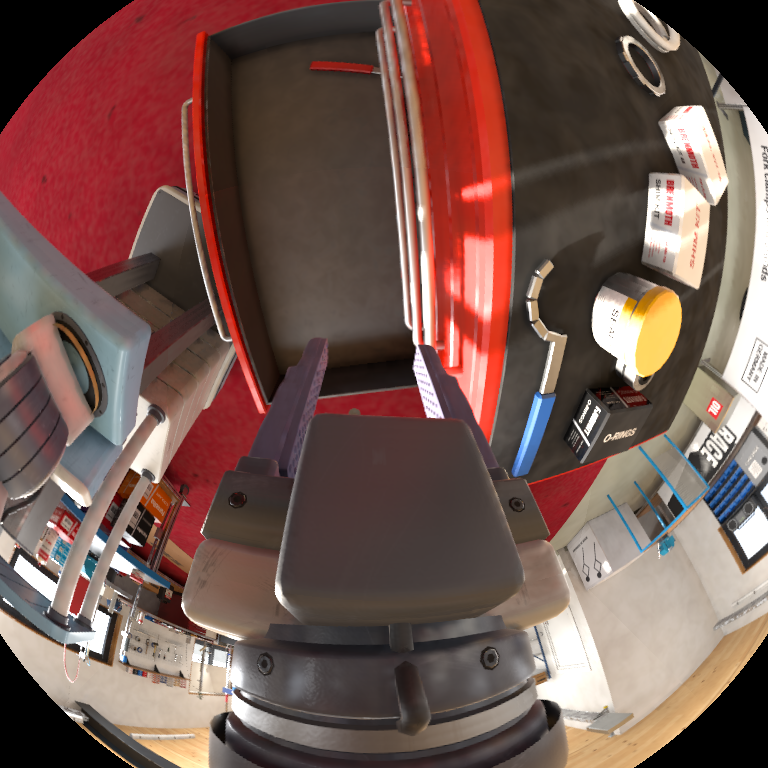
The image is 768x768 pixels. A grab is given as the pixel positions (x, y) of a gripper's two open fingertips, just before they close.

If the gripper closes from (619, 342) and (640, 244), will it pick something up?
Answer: No

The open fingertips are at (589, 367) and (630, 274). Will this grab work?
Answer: No

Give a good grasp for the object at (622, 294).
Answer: [[618, 364], [651, 277]]

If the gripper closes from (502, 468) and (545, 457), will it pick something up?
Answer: No

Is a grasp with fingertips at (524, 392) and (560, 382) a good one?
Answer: Yes

